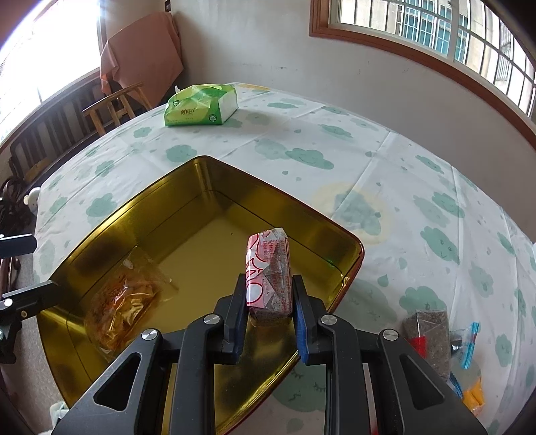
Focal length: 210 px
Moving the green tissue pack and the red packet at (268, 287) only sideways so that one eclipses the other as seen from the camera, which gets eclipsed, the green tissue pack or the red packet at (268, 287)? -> the green tissue pack
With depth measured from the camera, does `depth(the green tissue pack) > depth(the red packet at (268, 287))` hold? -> yes
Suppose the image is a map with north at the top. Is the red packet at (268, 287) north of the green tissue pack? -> no
